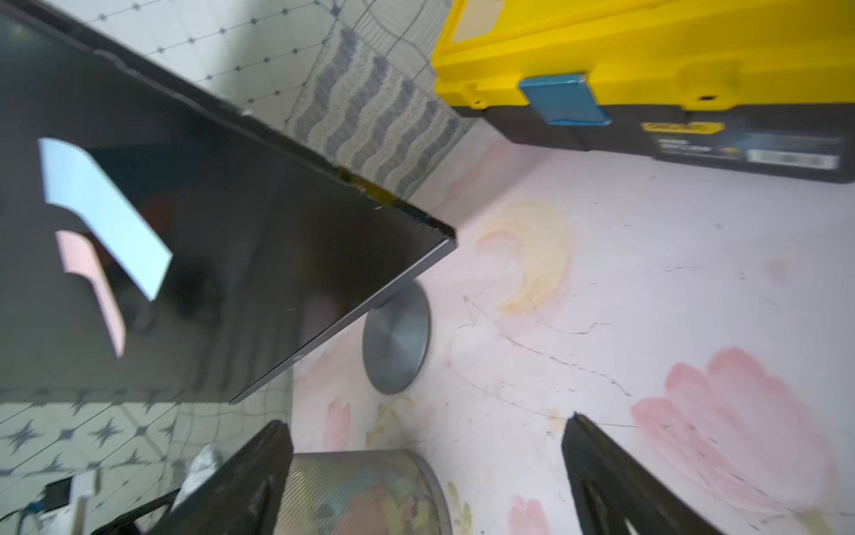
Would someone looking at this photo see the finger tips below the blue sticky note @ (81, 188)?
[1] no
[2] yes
[2] yes
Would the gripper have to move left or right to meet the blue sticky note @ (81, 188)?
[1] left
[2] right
[1] left
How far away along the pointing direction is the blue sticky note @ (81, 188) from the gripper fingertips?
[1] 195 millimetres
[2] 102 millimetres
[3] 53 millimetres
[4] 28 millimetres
[2] 102 millimetres
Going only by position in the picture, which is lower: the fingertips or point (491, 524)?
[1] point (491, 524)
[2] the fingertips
[1] point (491, 524)
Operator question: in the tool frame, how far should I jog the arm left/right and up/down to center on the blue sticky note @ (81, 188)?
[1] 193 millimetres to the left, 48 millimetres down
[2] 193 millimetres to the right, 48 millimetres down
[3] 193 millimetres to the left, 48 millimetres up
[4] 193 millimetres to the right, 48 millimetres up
[3] 193 millimetres to the left, 48 millimetres up
